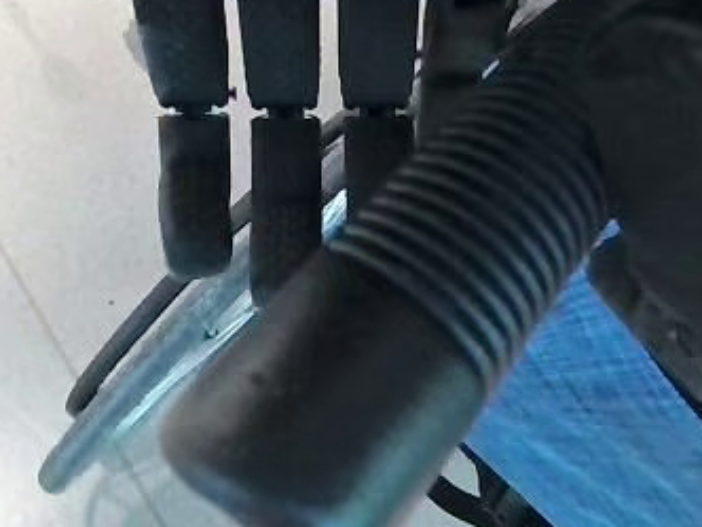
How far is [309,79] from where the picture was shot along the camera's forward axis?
0.129m

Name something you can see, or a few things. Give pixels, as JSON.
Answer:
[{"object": "ribbed black handle", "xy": [404, 303]}]

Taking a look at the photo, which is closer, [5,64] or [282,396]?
[282,396]

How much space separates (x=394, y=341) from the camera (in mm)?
69

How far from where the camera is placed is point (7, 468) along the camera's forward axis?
689 millimetres

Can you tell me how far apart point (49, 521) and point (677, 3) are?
30.59 inches

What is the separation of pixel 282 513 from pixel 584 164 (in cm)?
4.8

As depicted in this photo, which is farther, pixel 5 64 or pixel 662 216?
pixel 5 64

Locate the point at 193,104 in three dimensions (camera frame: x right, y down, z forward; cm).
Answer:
(-3.2, -3.2, 12.5)

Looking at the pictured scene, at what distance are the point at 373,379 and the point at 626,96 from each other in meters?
0.038

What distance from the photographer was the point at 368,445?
6.6 cm

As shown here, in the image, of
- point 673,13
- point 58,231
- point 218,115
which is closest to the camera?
point 673,13

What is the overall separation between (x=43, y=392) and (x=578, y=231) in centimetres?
75.9

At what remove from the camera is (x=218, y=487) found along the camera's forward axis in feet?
0.218

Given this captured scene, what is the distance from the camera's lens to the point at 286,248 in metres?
0.134

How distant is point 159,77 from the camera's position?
119mm

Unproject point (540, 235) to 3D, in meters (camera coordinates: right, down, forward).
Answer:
(0.020, -0.003, 0.066)

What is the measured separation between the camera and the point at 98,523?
0.702 meters
